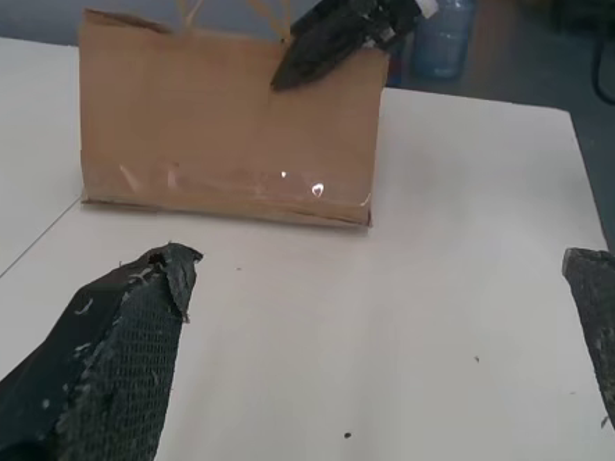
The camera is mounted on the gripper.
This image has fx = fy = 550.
- Less than 60 centimeters from the camera: is that where point column 400, row 239 is?
- Yes
- Distance from camera to point column 171, row 221 minus distance to point column 182, row 279: what is it? Roughly is fine.
- 28 centimeters
- Which of point column 102, row 292 and point column 315, row 401 is the camera farther from?
- Point column 315, row 401
- Checking: how far is point column 349, row 193 from my camera right now? Roughly is fine.
- 38 centimeters
